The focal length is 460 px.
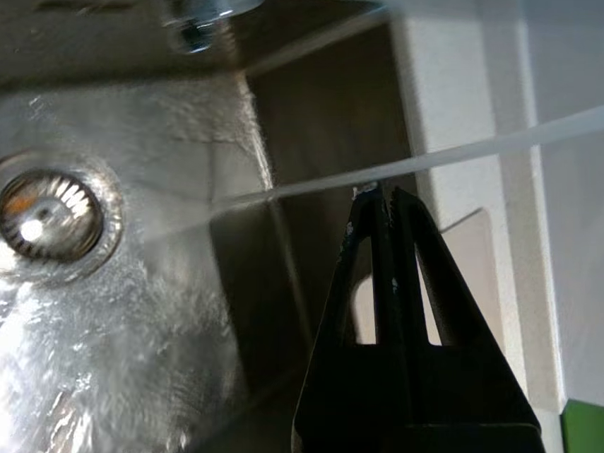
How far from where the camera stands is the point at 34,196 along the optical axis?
40.6 cm

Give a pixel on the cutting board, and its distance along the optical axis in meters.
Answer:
[471,259], 0.483 meters

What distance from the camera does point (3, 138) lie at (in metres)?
0.391

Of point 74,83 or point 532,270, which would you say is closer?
point 74,83

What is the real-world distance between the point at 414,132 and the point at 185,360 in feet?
1.072

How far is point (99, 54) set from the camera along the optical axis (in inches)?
14.31

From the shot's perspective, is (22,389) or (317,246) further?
(317,246)

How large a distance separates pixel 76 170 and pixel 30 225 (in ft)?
0.196

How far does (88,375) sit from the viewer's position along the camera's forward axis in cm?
42.8

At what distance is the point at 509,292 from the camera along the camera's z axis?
1.842 feet

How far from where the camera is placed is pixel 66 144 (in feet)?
1.385

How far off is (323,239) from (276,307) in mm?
103

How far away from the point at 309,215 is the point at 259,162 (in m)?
0.088

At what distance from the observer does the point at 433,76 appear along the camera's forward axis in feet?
1.437

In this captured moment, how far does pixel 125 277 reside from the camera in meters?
0.454

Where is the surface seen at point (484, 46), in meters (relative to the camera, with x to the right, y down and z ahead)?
(0.212, -0.208, 0.511)

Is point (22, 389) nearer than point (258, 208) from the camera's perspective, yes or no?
Yes

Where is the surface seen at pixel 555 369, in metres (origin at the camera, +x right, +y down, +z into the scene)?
(0.340, 0.192, 0.586)
